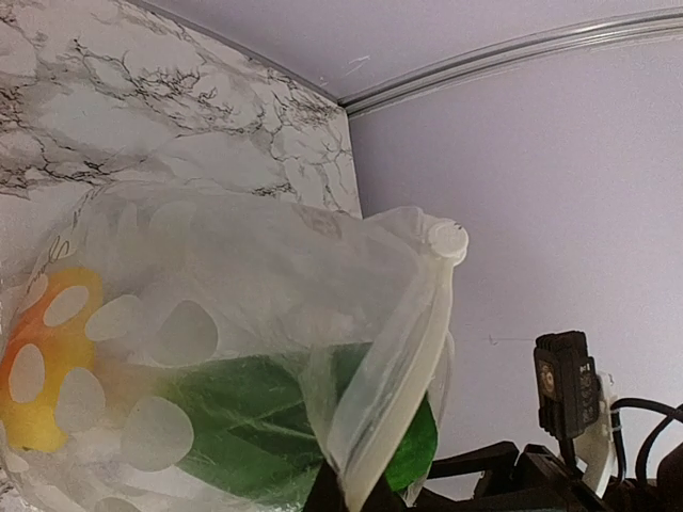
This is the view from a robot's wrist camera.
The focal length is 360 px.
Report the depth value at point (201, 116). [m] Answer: 0.336
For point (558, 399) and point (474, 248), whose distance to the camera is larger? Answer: point (474, 248)
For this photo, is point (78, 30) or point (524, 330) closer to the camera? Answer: point (78, 30)
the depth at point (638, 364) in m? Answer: 0.396
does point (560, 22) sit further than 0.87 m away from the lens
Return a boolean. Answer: False
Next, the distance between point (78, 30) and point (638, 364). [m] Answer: 0.779
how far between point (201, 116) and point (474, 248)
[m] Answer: 0.425
